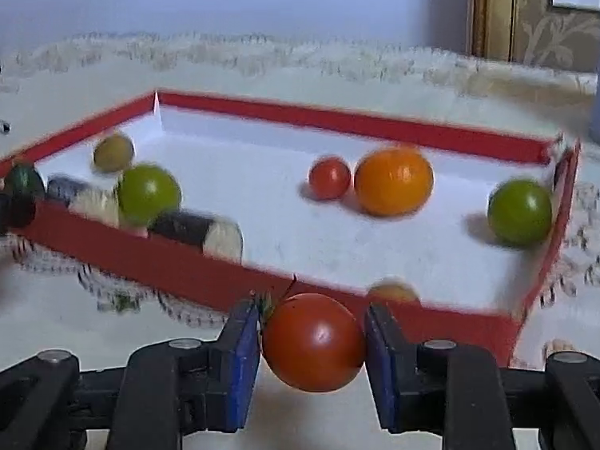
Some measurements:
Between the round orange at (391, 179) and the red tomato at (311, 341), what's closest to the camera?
red tomato
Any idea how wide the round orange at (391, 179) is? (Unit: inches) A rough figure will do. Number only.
2
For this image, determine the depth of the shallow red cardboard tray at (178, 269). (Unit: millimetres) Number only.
254
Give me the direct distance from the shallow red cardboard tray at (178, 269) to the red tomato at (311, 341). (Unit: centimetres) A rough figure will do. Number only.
14
